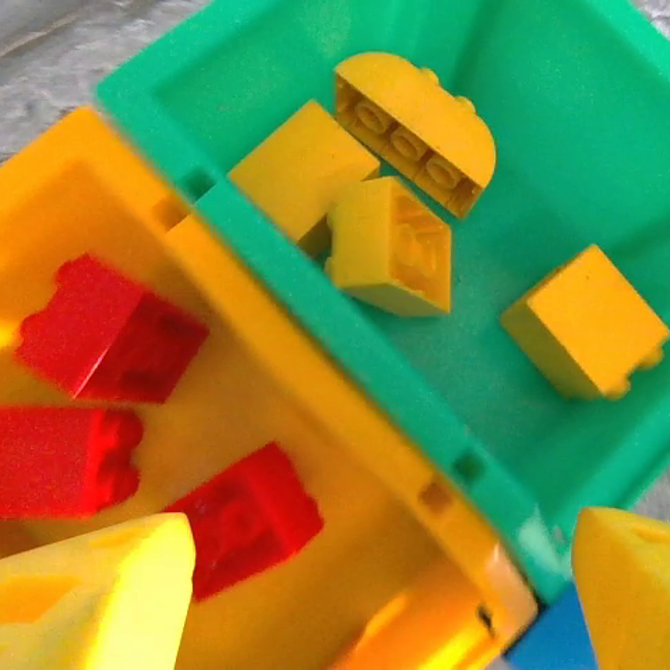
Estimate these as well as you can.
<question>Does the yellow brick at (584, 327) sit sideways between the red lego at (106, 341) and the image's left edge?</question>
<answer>no</answer>
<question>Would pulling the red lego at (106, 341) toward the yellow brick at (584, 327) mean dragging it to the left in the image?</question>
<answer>no</answer>
